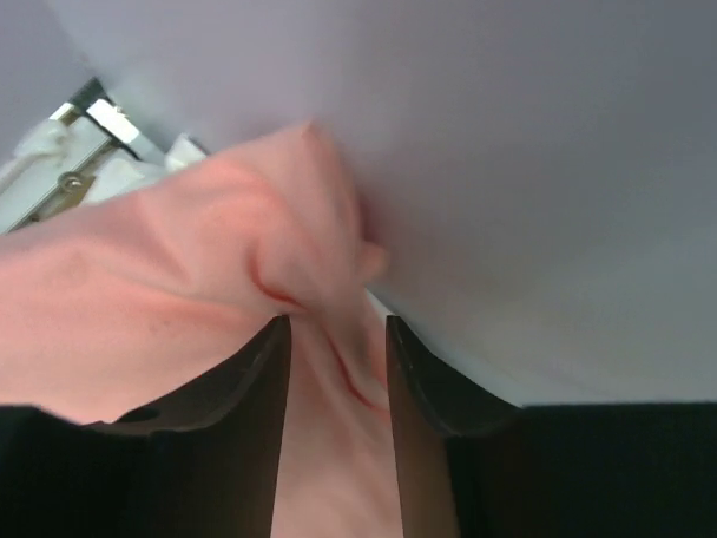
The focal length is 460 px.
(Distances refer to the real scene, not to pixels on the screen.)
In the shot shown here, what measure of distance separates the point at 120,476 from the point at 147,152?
0.860 ft

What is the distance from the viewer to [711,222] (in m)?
0.081

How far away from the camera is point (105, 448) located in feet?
0.144

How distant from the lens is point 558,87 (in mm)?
80

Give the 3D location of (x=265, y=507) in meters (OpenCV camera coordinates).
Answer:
(-0.021, 0.055, 0.107)

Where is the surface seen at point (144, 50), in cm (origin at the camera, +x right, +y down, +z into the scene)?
(-9.0, -9.2, 19.2)

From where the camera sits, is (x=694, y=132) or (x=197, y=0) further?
(x=197, y=0)

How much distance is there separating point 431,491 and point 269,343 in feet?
0.210

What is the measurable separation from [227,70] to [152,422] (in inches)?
5.01

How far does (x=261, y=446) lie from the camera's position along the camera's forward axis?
10.0 centimetres

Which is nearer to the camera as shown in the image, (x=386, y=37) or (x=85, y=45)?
(x=386, y=37)

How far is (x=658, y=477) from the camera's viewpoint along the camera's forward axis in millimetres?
31

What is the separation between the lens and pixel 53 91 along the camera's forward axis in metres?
0.262

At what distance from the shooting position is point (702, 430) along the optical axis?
3.3 cm

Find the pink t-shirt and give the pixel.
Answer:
[151, 287]

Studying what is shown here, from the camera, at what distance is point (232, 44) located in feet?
0.460

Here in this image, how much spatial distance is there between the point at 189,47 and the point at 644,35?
14.8 cm

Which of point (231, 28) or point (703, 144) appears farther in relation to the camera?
point (231, 28)
